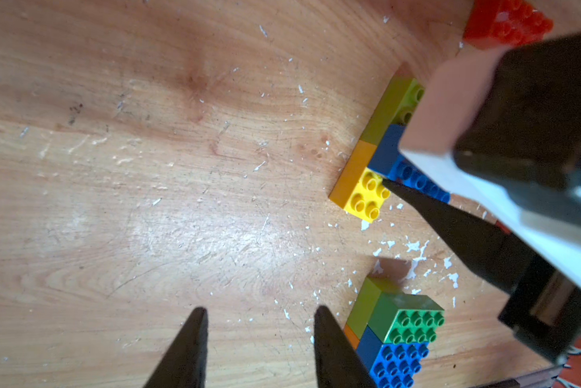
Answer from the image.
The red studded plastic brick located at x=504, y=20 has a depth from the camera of 0.192 m.
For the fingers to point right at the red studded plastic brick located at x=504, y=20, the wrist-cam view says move up.
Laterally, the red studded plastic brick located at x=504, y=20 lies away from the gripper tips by 0.176 m right.
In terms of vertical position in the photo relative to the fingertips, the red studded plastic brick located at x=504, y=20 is further up.
